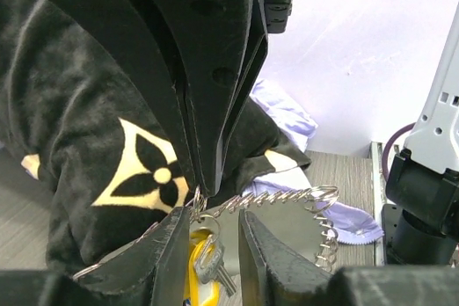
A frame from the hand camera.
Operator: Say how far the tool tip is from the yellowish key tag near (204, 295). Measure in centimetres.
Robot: The distance separating the yellowish key tag near (204, 295) from the fingertips is 4.9 centimetres.
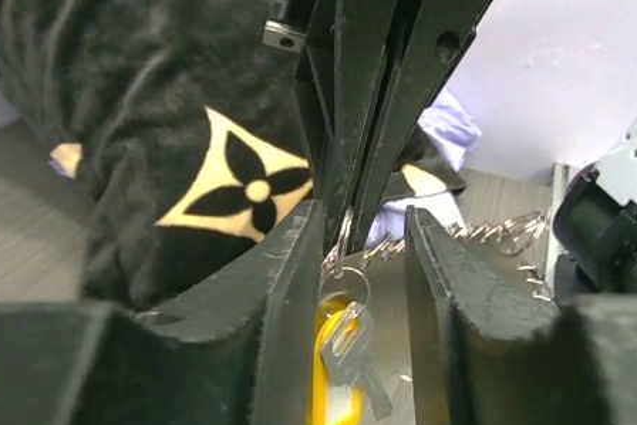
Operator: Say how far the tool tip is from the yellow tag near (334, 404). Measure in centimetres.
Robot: The distance separating the yellow tag near (334, 404) from the fingertips is 7.0 centimetres.
